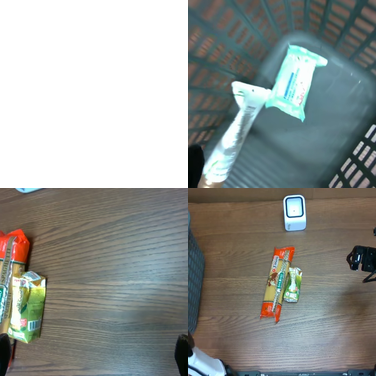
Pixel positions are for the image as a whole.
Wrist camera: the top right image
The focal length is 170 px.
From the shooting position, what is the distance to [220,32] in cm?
18.6

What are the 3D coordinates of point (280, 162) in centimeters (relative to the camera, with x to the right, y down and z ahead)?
(-0.3, 13.3, 33.1)

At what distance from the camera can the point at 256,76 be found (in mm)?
334

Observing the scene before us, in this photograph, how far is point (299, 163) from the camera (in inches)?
12.79

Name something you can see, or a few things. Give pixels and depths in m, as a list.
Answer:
- white tube [235, 132]: 0.292 m
- teal wipes pack [294, 83]: 0.303 m

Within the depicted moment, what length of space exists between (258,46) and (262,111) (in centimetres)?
13.2

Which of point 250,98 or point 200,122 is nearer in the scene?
point 200,122

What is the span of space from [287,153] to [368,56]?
8.84 inches

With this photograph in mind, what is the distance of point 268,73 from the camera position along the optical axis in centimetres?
34.5

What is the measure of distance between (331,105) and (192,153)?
0.28 metres

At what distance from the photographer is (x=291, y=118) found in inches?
13.04

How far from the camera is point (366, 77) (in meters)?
0.31

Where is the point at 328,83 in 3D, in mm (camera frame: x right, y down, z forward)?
(89, -21, 324)

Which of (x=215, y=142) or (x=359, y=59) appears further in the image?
(x=215, y=142)

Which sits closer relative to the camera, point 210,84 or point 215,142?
point 210,84

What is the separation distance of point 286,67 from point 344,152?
0.19 metres

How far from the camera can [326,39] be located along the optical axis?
29.3 centimetres

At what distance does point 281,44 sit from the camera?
0.33 meters
